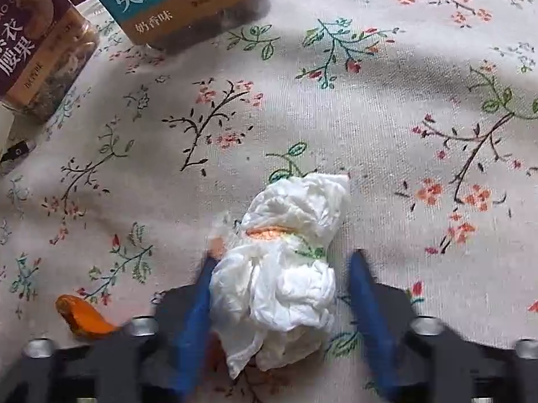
Q: Tell me if the crumpled white tissue is wider than 0.8 in. Answer in JSON.
A: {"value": true}
Q: Tell me: the flowery tablecloth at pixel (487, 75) or the crumpled white tissue, which is nearer the camera? Answer in JSON.
A: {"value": "crumpled white tissue"}
